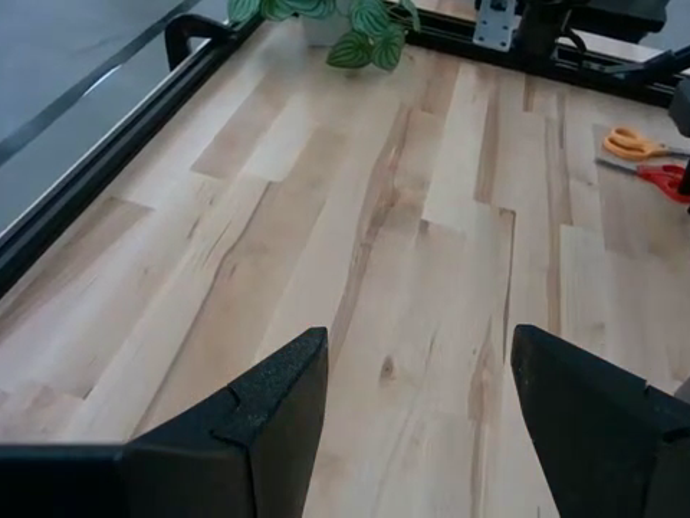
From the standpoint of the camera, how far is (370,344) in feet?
1.112

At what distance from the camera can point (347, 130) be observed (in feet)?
1.634

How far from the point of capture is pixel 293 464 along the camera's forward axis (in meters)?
0.078

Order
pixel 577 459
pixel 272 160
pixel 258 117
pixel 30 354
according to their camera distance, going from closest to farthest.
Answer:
pixel 577 459 < pixel 30 354 < pixel 272 160 < pixel 258 117

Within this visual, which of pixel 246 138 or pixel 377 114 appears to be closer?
pixel 246 138

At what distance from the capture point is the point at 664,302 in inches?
15.13

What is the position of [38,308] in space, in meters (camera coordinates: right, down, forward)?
(-0.213, 0.035, 0.338)

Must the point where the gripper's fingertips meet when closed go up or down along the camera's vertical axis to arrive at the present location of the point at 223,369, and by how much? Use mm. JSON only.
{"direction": "down", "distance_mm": 54}

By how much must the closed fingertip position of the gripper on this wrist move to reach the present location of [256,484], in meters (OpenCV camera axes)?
(-0.030, 0.010, -0.046)

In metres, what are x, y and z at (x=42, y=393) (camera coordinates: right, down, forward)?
(-0.188, 0.084, 0.301)

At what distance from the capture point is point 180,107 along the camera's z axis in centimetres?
49.6

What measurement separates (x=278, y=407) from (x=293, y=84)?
0.526m

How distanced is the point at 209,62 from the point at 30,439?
0.413 m

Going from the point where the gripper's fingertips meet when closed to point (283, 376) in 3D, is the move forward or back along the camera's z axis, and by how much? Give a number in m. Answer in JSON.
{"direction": "back", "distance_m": 0.029}

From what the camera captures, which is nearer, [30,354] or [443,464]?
[443,464]

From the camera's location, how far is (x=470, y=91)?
0.570 m

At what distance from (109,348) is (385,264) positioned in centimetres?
21.0

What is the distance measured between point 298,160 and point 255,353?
0.210 m

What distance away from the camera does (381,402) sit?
0.312 meters

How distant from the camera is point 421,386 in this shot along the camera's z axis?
321 mm

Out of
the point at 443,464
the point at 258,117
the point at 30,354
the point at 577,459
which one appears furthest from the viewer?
the point at 258,117

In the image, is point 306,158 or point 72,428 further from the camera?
point 306,158

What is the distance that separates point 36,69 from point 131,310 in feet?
6.886

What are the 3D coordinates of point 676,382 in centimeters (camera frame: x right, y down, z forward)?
(25.5, 9.5, 33.6)

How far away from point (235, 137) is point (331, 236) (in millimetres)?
159

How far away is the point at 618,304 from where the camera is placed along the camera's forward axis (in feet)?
1.245

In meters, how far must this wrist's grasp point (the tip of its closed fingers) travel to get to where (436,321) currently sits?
0.255
